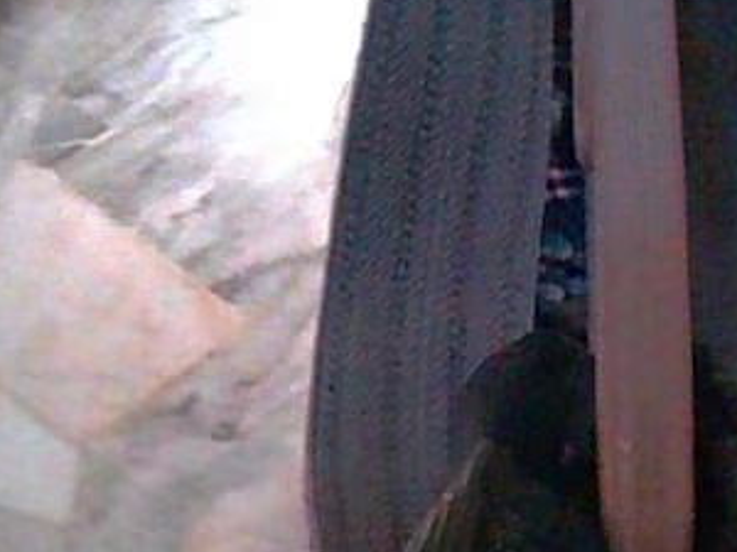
closer one? the surface at (259,172) / the surface at (330,329) Answer: The surface at (330,329)
Guess how far the surface at (440,155) is from the lens. Answer in centimetres. No need to be exact. Answer: 11 cm
Does the surface at (133,376) appear closer to the camera than the surface at (89,45) in this picture? (yes/no) Answer: Yes
270 cm — is the surface at (136,136) closer than that to the camera? (yes/no) Answer: Yes
At what distance from the camera does the surface at (593,229) appear? Answer in centimetres. No need to be exact. Answer: 8 cm
What is the Euclidean distance between the surface at (593,229) and the surface at (440,155)? Answer in centimetres. No need to be exact. Answer: 4 cm
how far is it the surface at (136,136) to the surface at (330,329)
Answer in centimetres. No need to be exact. Answer: 107 cm
